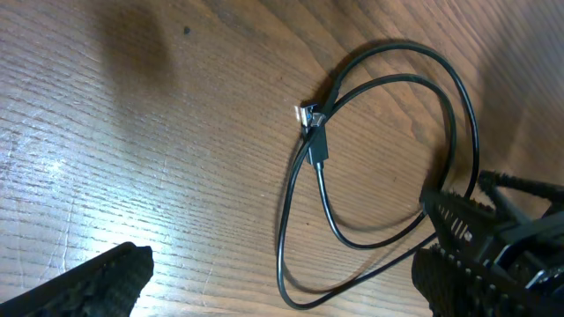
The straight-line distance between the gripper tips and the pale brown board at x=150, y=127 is 10.1 centimeters.
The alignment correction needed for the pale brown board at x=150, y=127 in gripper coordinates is 6.9 centimeters left and 2.2 centimeters up.
